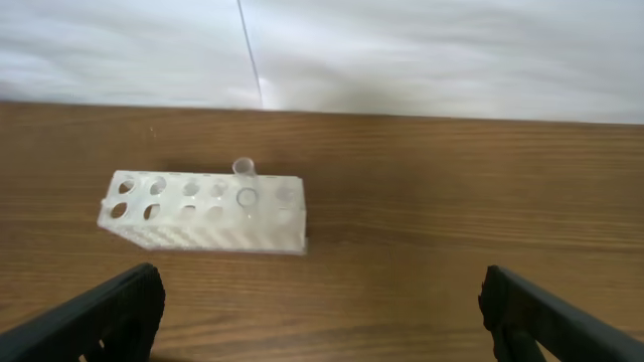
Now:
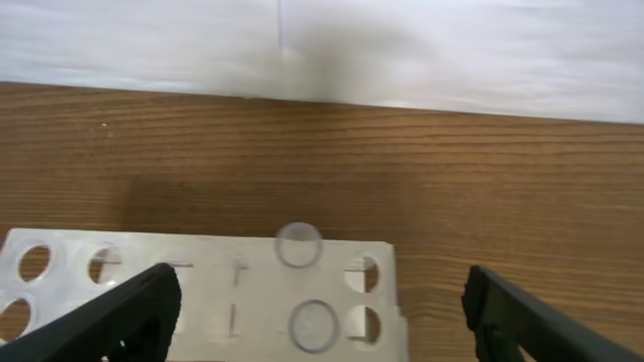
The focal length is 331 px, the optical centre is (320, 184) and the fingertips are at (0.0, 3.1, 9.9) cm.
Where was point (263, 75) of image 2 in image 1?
[248, 96]
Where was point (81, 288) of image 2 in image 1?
[147, 197]
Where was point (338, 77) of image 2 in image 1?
[296, 95]
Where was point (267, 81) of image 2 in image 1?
[252, 99]
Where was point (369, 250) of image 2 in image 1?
[289, 181]
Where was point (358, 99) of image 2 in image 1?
[312, 108]
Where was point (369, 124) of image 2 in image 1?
[319, 124]
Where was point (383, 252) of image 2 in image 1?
[297, 183]
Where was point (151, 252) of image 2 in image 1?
[180, 183]
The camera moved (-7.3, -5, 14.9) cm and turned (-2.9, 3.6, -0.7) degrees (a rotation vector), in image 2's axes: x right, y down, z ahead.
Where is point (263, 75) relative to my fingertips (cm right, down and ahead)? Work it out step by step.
Match in image 1: (248, 96)
Lens distortion: small
Corrected for the turn = (248, 96) rotated by (2.9, -3.6, 0.7) degrees = (226, 75)
Disparity in x = 226 - 263 = -37 px
Pixels from centre = 226 - 320 = -94 px
Depth = (focal length · move right - pixels from centre · move ahead) / disparity = (331 · (-7.3) - (-94) · 14.9) / (-37) = (-2416.3 - (-1400.6)) / (-37) = -1015.7 / (-37) = 27.5 cm
Right of the camera = (x - centre x) · depth / focal length = (263 - 320) · 27.5 / 331 = -4.7 cm
Down from the camera = (y - centre y) · depth / focal length = (75 - 184) · 27.5 / 331 = -9.1 cm
From the fingertips = (right, down, depth) - fingertips = (-4.7, -9.1, 27.5) - (0.0, 3.1, 9.9) = (-4.7, -12.2, 17.6) cm
If I closed now, would that point be between the fingertips? no
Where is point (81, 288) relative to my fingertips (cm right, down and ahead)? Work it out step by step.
Match in image 1: (147, 197)
Lens distortion: small
Corrected for the turn = (147, 197) rotated by (2.9, -3.6, 0.7) degrees = (120, 178)
Disparity in y = 178 - 288 = -110 px
Pixels from centre = 178 - 184 = -6 px
Depth = (focal length · move down - pixels from centre · move ahead) / disparity = (331 · (-5) - (-6) · 14.9) / (-110) = (-1655 - (-89.4)) / (-110) = -1565.6 / (-110) = 14.2 cm
Right of the camera ≈ -10.4 cm
Down from the camera ≈ 4.6 cm
From the fingertips = (right, down, depth) - fingertips = (-10.4, 4.6, 14.2) - (0.0, 3.1, 9.9) = (-10.4, 1.5, 4.3) cm
If I closed now, would that point be between the fingertips? no
